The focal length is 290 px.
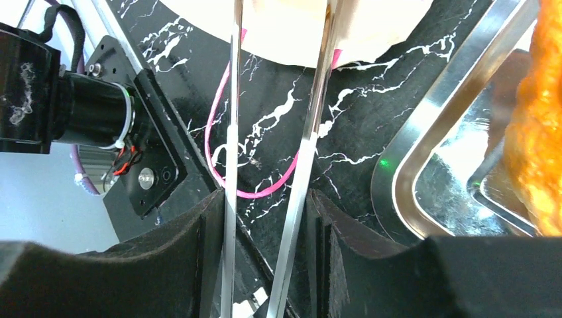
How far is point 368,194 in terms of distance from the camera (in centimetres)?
17.1

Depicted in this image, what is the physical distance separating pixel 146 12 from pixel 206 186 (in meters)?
0.193

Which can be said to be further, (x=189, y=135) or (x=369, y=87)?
(x=189, y=135)

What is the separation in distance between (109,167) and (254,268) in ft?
0.668

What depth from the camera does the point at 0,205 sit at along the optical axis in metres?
0.435

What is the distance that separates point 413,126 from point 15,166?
1.754 feet

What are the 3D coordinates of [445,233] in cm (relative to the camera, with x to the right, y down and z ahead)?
(8.6, 3.7, 14.9)

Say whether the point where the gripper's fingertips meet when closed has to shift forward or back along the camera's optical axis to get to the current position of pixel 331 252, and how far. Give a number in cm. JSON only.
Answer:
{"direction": "back", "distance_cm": 6.4}

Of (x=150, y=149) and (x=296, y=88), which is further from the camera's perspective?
(x=150, y=149)

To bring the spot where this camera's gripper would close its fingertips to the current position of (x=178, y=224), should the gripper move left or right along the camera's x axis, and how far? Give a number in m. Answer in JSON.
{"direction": "left", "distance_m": 0.026}

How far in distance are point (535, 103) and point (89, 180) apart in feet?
1.232

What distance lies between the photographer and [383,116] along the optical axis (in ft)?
0.558

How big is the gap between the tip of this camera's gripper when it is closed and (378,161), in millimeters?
65

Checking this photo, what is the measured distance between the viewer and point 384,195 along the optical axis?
0.156 m

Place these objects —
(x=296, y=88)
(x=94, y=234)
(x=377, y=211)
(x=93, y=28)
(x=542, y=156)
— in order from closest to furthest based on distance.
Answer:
(x=542, y=156), (x=377, y=211), (x=296, y=88), (x=94, y=234), (x=93, y=28)

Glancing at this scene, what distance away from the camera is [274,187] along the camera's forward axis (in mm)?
200

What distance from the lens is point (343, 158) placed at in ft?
0.590

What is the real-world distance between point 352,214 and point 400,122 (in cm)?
6.1

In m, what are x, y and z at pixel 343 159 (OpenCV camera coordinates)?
(0.039, -0.002, 0.180)

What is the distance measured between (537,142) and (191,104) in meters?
0.228

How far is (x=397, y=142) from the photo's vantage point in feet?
0.508

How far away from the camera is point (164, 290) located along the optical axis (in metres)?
0.068

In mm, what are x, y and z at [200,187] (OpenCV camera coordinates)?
(-68, 21, 240)

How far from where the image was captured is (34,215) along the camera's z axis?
1.248 feet

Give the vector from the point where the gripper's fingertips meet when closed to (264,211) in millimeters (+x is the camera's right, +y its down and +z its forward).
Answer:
(-4, 18, 56)

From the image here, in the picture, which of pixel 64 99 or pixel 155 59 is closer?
pixel 64 99

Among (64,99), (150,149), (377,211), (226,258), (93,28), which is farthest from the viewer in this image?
(93,28)
